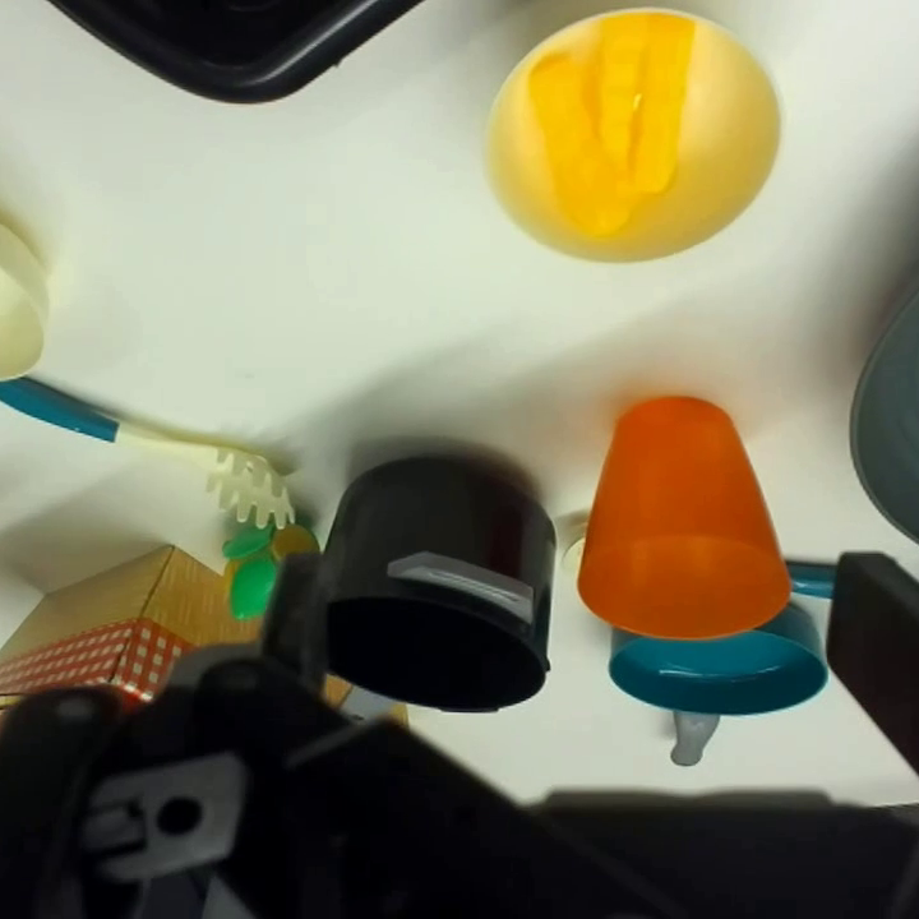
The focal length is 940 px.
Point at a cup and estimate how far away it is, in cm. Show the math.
Pixel: (686, 578)
Endpoints: (627, 411), (702, 638)
Apparent span = √((702 − 627)² + (638 − 411)²) = 239 px
Real span ≈ 10.1 cm
Depth = focal length × real span / apparent span = 940 × 10.1 / 239 = 39.7 cm
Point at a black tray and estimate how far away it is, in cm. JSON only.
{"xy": [238, 49], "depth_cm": 27.7}
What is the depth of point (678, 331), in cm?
37.6
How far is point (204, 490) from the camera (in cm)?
51.8
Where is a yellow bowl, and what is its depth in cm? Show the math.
Pixel: (730, 106)
Endpoints: (488, 135), (779, 135)
Apparent span = 779 − 488 = 291 px
Real span ≈ 8.3 cm
Depth = focal length × real span / apparent span = 940 × 8.3 / 291 = 26.8 cm
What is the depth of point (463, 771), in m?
0.091
